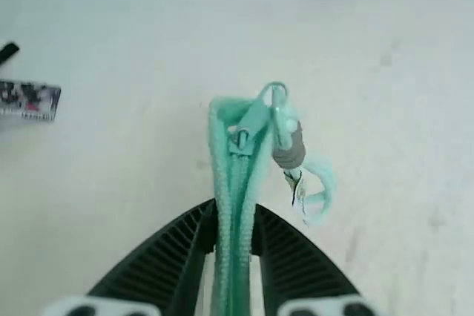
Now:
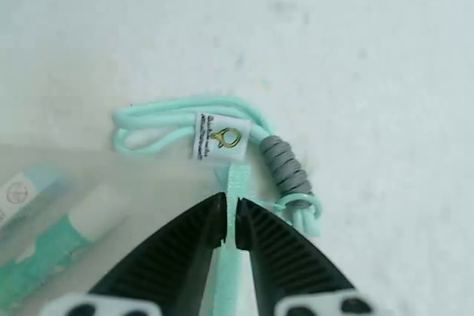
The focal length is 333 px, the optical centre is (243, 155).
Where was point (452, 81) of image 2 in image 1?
out of view
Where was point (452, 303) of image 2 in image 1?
out of view
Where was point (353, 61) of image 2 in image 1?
out of view
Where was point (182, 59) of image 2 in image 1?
[417, 156]
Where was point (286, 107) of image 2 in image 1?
out of view
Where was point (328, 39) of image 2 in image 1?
out of view
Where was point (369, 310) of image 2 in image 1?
on the gripper
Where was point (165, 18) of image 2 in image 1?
[410, 130]
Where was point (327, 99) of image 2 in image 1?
out of view
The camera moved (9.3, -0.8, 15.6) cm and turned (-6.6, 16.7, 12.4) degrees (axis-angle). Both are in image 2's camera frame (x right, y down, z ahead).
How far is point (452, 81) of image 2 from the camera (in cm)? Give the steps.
Same point in image 1: out of view, so can't triangulate
Estimated depth ≈ 18.5 cm
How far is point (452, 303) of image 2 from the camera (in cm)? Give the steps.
Same point in image 1: out of view, so can't triangulate
Estimated depth ≈ 16.4 cm
